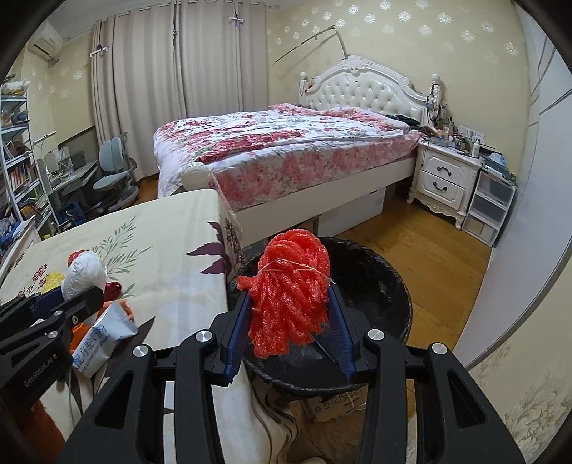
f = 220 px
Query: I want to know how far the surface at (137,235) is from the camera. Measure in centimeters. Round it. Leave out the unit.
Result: 31
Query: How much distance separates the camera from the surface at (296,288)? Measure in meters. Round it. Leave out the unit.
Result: 0.11
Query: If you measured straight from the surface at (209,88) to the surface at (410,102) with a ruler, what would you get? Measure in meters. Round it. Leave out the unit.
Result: 2.45
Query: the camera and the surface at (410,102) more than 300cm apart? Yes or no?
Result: No
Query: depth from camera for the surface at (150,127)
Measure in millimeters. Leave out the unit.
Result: 2105
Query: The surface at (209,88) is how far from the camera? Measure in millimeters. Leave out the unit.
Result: 2289
